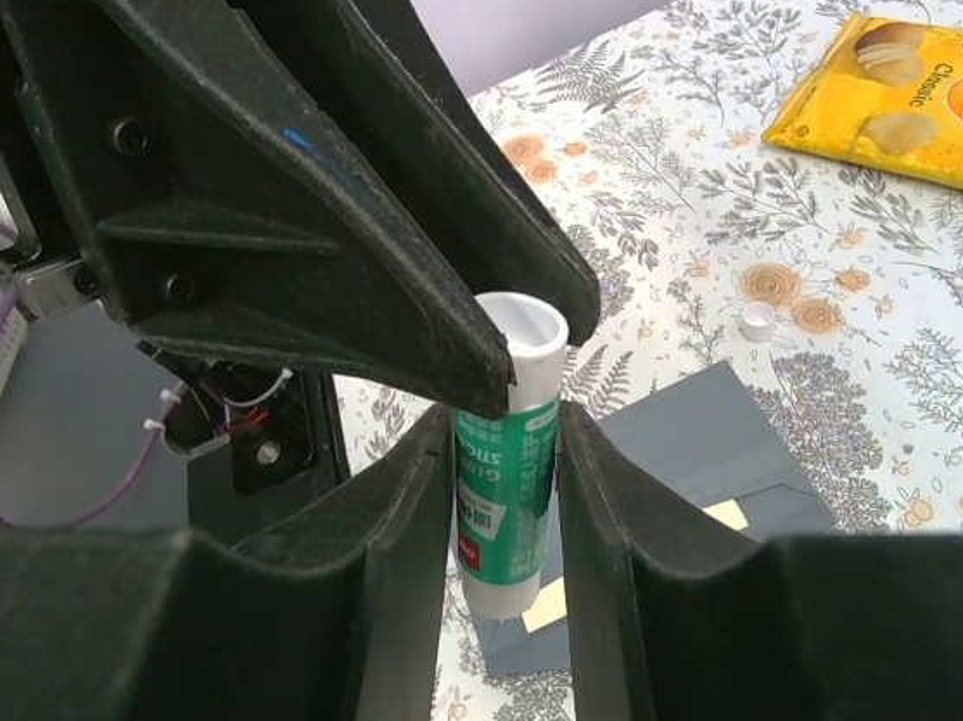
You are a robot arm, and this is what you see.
measured fingertip distance to the small white cap @ (x=759, y=317) - 35.4 cm.
the envelope forward distance from tips along the gripper's pointing direction - 14.9 cm.
the envelope sideways distance from gripper - 12.4 cm to the right.
Euclidean distance to the green glue stick from fingertips - 2.6 cm.
